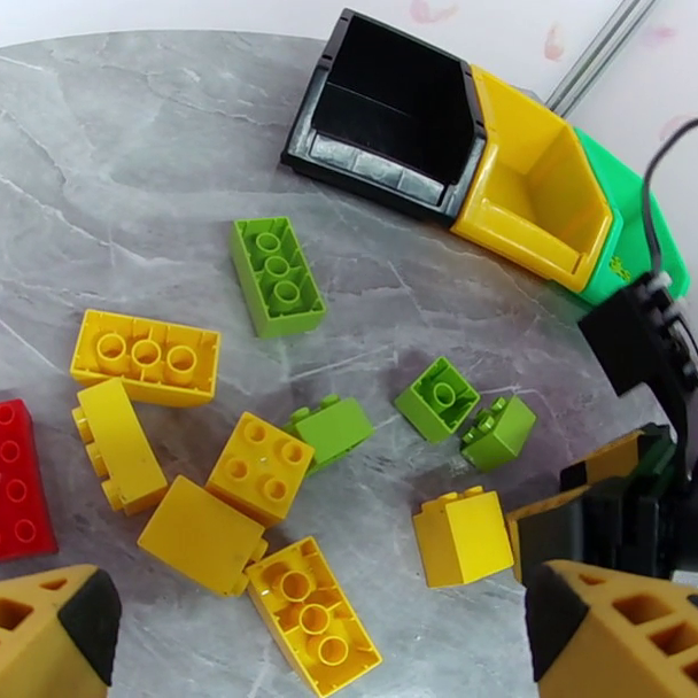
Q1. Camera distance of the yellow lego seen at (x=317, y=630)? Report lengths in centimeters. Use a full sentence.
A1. The range from the camera to the yellow lego seen at (x=317, y=630) is 17.1 centimeters.

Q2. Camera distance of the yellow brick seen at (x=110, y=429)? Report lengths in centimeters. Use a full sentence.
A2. The range from the camera to the yellow brick seen at (x=110, y=429) is 16.9 centimeters.

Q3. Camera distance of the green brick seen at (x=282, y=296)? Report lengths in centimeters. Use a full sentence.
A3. The range from the camera to the green brick seen at (x=282, y=296) is 24.5 centimeters.

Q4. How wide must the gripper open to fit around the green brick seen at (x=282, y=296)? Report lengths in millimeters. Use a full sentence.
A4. The estimated width of the green brick seen at (x=282, y=296) is 36 millimeters.

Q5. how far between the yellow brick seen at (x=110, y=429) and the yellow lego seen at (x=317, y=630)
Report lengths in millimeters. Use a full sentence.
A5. Between the yellow brick seen at (x=110, y=429) and the yellow lego seen at (x=317, y=630), the distance is 114 millimeters.

